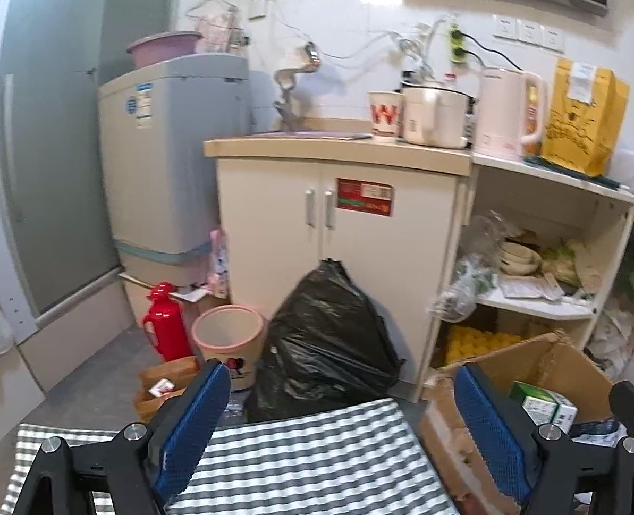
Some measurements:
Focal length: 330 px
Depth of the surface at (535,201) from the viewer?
about 36.9 in
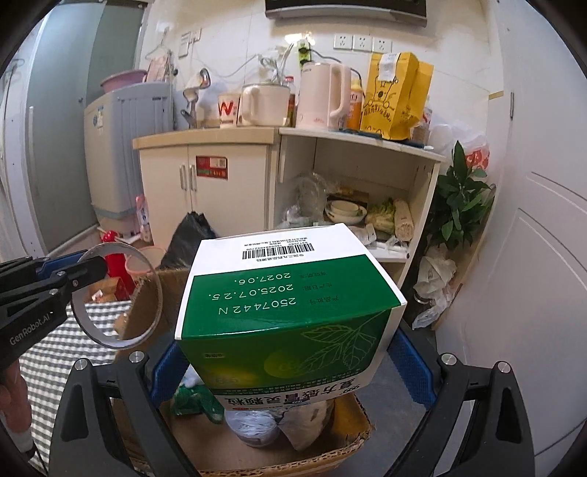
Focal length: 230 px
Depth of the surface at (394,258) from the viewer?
about 27.6 in
